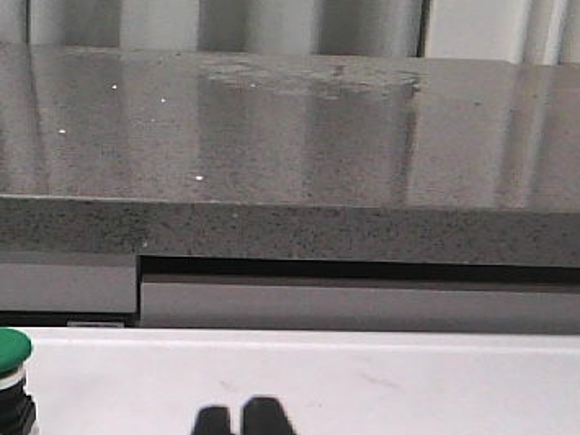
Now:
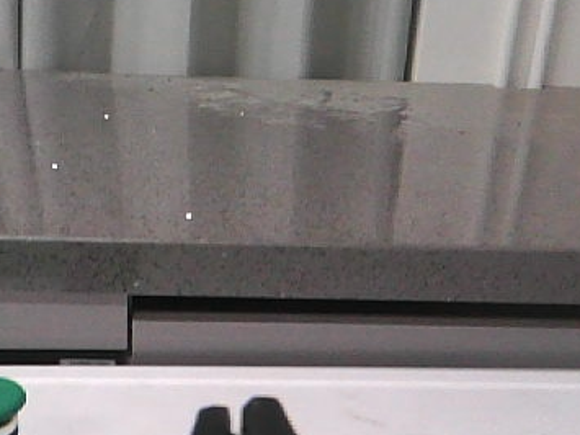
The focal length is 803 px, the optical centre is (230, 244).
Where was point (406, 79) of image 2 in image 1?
[419, 55]
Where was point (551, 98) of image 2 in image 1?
[567, 74]
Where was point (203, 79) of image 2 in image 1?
[213, 54]
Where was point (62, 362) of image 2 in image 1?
[70, 324]
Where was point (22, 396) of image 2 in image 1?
[28, 345]
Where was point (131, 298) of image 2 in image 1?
[140, 258]
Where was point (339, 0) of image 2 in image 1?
out of view
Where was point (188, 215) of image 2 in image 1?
[198, 176]
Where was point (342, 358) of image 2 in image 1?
[355, 324]
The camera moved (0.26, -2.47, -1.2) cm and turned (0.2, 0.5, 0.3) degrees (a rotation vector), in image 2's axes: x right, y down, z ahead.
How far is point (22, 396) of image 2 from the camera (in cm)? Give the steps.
In image 1: (28, 345)
Lens distortion: small
Without the rotation = (28, 345) rotated by (-0.2, -0.5, -0.3) degrees = (21, 349)
Disparity in y = 349 - 396 = -47 px
Pixels from centre = 349 - 244 = 105 px
Depth = (focal length * move down - pixels from centre * move ahead) / disparity = (803 * (-2.47) - 105 * (-1.2)) / (-47) = (-1983.41 - (-126)) / (-47) = -1857.41 / (-47) = 39.5 cm
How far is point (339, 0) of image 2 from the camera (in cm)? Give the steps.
In image 1: out of view, so can't triangulate
Depth by eye: about 111.0 cm
